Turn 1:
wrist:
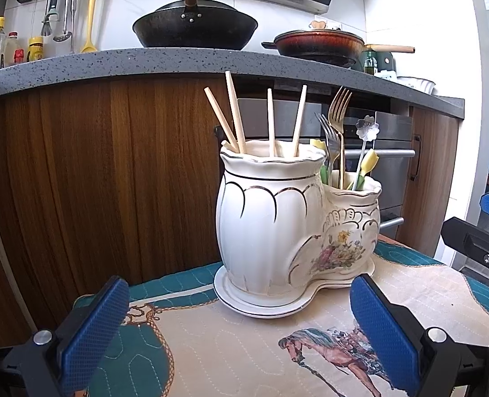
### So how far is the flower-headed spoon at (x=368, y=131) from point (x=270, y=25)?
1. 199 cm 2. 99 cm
2

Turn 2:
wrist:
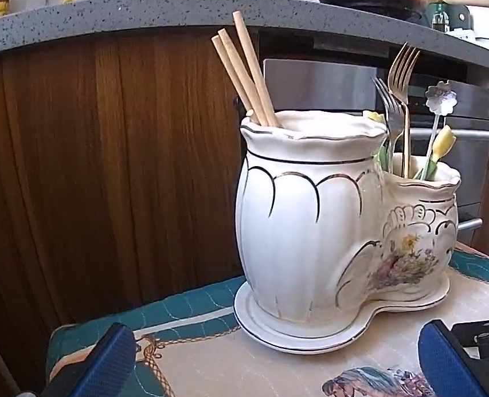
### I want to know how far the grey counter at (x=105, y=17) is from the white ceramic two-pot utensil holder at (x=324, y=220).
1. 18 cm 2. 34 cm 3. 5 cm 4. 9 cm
2

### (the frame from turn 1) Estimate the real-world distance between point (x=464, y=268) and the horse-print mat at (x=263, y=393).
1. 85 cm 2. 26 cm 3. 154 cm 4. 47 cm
3

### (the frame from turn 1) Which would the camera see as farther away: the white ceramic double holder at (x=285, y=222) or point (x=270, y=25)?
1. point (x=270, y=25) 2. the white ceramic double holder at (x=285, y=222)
1

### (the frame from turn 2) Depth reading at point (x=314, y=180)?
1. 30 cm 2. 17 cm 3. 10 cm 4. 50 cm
2

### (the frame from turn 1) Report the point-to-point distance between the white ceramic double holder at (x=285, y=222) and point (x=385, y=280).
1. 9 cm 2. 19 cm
2

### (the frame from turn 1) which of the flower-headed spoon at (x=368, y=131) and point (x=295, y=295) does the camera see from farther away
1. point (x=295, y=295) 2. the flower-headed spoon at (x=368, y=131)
2

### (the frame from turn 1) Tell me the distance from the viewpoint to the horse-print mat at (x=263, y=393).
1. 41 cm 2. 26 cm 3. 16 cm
3

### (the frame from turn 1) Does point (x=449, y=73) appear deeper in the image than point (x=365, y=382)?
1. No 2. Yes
2

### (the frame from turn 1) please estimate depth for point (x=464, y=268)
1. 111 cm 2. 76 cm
1

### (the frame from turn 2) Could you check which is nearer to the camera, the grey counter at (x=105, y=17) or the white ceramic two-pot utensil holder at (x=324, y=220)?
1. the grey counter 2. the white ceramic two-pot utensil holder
2

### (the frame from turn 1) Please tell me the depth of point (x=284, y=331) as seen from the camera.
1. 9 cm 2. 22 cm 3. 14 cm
2

